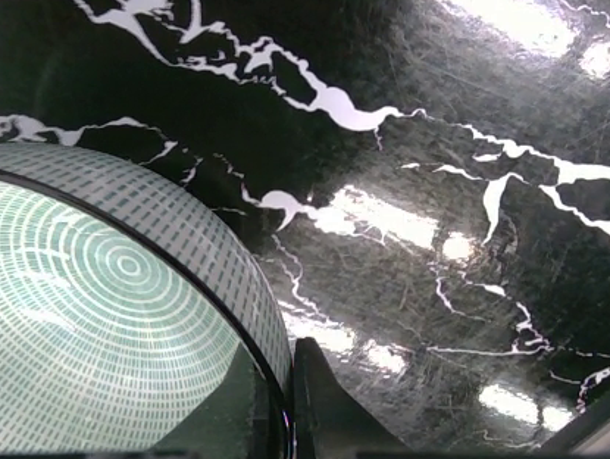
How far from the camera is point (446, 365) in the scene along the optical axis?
0.662ft

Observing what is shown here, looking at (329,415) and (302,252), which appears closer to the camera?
(329,415)

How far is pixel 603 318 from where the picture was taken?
0.187 m

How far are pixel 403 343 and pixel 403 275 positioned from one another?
2.9 centimetres

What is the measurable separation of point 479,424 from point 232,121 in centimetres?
14.8

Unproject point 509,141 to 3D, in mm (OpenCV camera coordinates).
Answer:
(54, -23, 156)

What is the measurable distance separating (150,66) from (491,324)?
13.1 centimetres

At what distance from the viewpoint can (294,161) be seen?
0.163 meters

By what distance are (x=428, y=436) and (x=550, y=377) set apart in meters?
0.052

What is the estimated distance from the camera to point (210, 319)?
0.160 m

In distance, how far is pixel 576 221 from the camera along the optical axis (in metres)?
0.168

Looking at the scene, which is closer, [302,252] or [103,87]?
[103,87]

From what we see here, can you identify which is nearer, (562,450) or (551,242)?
(551,242)

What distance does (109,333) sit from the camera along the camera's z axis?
0.175 metres

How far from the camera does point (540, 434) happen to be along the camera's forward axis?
0.219 meters

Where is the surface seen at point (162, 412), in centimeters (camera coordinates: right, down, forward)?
(-4.3, 5.5, 16.9)

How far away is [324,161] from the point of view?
0.162 meters

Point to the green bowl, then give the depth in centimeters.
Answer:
(50, 314), 17.1 centimeters
